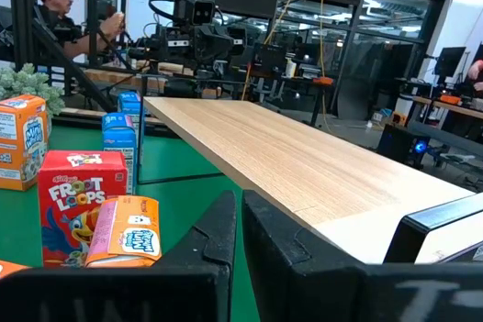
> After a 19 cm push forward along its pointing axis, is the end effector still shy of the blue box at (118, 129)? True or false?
true
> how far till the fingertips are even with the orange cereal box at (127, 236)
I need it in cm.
4.9
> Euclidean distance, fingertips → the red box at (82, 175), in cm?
19.3
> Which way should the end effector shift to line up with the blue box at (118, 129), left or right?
left
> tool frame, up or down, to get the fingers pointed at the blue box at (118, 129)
down
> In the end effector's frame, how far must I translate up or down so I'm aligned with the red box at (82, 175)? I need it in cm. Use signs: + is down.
5.0
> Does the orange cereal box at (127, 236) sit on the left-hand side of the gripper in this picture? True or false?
true
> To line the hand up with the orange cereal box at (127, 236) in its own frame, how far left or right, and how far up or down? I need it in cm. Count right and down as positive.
-6.2, 4.8
